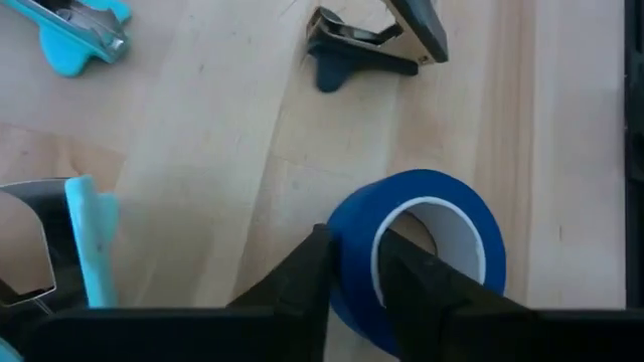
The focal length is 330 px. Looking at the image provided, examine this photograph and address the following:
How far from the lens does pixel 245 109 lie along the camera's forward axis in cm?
12.2

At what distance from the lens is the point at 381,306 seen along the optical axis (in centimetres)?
9.1

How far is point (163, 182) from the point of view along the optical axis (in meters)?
0.11

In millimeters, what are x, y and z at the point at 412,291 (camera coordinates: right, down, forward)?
(20, 24, 74)

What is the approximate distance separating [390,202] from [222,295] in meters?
0.06

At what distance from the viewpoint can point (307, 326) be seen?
2.38 inches

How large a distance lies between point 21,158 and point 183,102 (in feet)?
0.17

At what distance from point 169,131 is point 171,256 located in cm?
4.3

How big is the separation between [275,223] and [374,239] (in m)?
0.04

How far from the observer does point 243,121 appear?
121 mm

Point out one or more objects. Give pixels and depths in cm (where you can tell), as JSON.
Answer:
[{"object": "blue tape", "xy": [433, 241], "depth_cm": 12.6}, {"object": "dark stapler remover", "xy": [367, 45], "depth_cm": 12.8}, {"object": "ring", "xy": [351, 246]}]

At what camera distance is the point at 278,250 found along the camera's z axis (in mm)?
116

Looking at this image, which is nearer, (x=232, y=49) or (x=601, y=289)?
(x=232, y=49)

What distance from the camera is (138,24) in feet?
0.38

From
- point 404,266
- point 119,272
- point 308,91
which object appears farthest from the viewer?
point 308,91

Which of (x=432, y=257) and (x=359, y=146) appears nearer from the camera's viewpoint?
(x=432, y=257)

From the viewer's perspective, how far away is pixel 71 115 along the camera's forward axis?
10.5 centimetres

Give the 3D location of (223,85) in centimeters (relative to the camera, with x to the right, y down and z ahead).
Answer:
(-3.8, -3.7, 12.1)
